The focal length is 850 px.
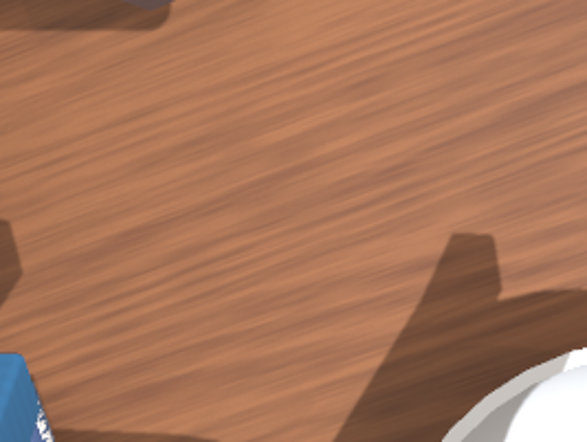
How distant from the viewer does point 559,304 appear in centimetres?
19.8

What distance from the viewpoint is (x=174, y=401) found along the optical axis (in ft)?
0.697

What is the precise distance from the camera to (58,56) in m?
0.204

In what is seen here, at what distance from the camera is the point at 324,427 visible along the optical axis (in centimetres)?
20.9

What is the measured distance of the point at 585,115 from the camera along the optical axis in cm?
19.1

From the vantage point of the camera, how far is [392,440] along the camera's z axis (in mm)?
207

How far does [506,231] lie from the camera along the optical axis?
19.7 cm

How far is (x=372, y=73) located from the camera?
0.195m
